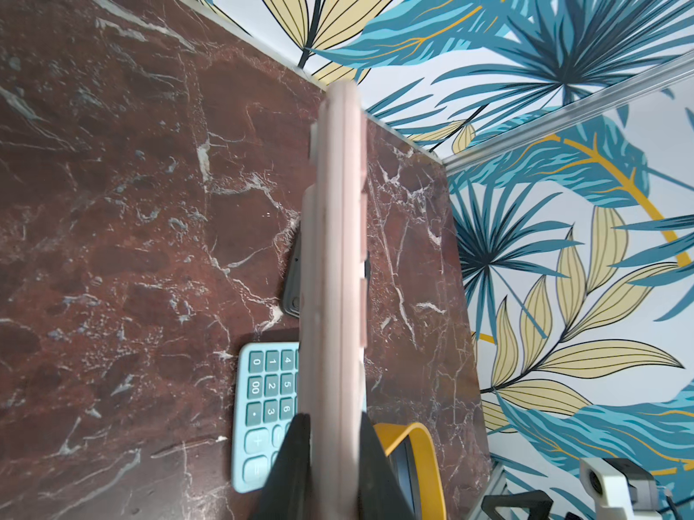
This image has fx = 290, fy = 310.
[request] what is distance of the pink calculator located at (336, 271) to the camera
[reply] 6.7 cm
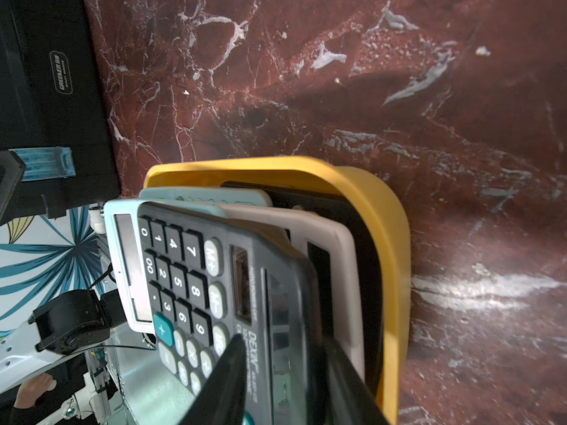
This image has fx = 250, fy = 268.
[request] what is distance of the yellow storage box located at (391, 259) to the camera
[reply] 9.8 cm
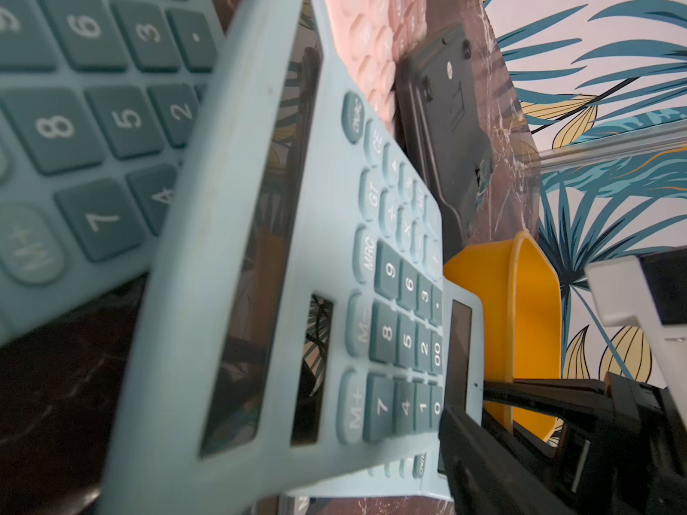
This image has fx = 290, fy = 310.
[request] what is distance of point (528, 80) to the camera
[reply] 53.1 cm
